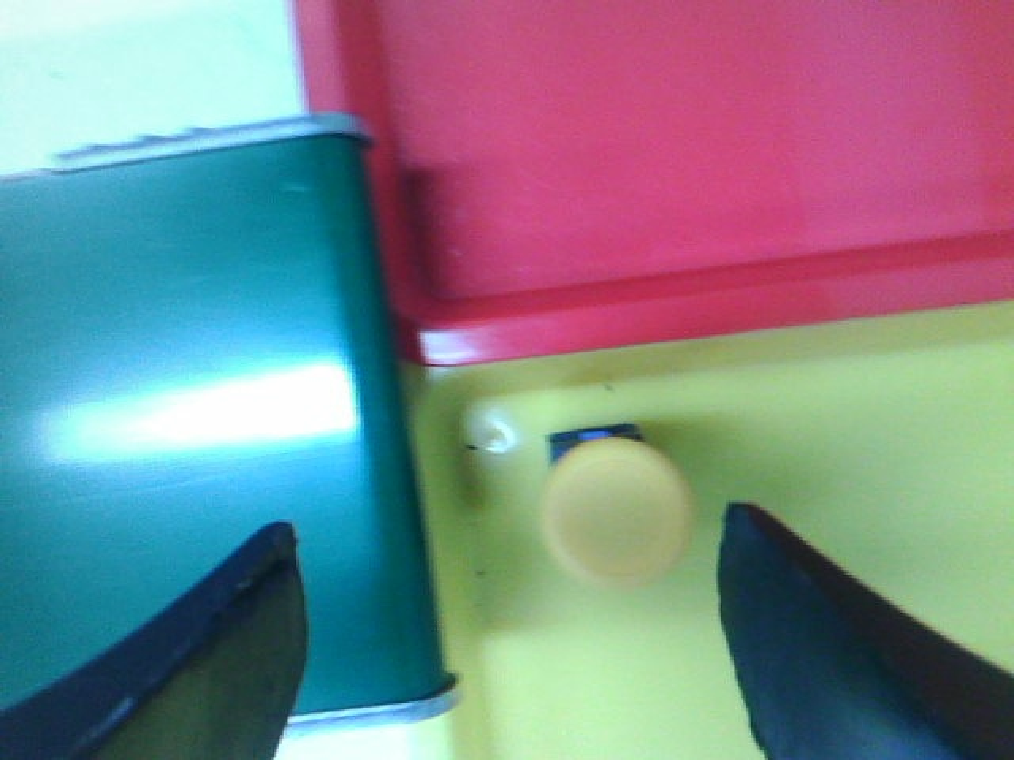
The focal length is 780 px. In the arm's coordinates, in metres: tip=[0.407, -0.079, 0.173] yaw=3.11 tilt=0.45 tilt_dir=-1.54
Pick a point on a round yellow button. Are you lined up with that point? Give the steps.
Round yellow button: pixel (617, 510)
Where the gripper would land: (531, 518)
Gap right in the picture ~ 0.021 m
Gap up in the picture ~ 0.002 m
Picture right, in the arm's axes = (cos(yaw), sin(yaw)) = (cos(3.11), sin(3.11)) = (-1.000, 0.032)
Picture up, in the arm's axes = (-sin(yaw), cos(yaw)) = (-0.032, -1.000)
Move = gap right * picture right + gap up * picture up = 0.021 * (-1.000, 0.032) + 0.002 * (-0.032, -1.000) = (-0.021, -0.001) m
New position = tip + move = (0.407, -0.079) + (-0.021, -0.001) = (0.386, -0.080) m
Distance to move = sqrt((-0.021)**2 + (-0.001)**2) = 0.021 m
Lined up (within 0.02 m)? 0.021 >= 0.02, so no
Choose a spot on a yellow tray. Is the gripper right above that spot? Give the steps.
Yellow tray: pixel (856, 429)
Where the gripper would land: (531, 518)
Gap right in the picture ~ 0.108 m
Gap up in the picture ~ 0.019 m
Picture right, in the arm's axes = (cos(yaw), sin(yaw)) = (cos(3.11), sin(3.11)) = (-1.000, 0.032)
Picture up, in the arm's axes = (-sin(yaw), cos(yaw)) = (-0.032, -1.000)
Move = gap right * picture right + gap up * picture up = 0.108 * (-1.000, 0.032) + 0.019 * (-0.032, -1.000) = (-0.109, -0.016) m
New position = tip + move = (0.407, -0.079) + (-0.109, -0.016) = (0.298, -0.095) m
Distance to move = sqrt((-0.109)**2 + (-0.016)**2) = 0.110 m
Lined up (within 0.02 m)? 0.110 >= 0.02, so no
